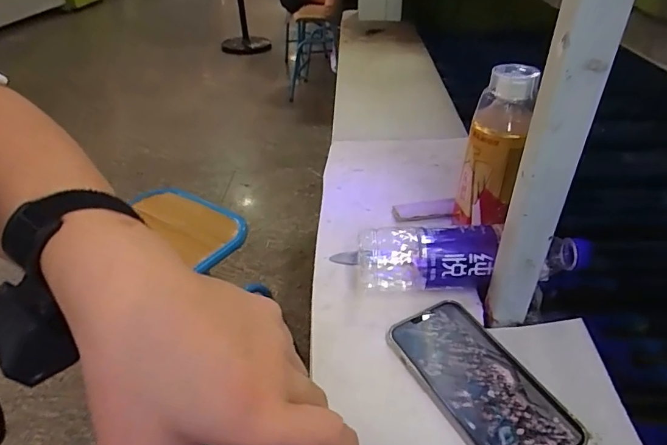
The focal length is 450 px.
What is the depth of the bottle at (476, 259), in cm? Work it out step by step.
Edge pixels: (356, 259), (592, 253)
True size ≈ 23.5 cm
Size in pixels = √((592 − 356)² + (259 − 253)²) = 236 px
Distance from the camera = focal length × true size ÷ size in pixels = 450 × 23.5 ÷ 236 = 44.8 cm
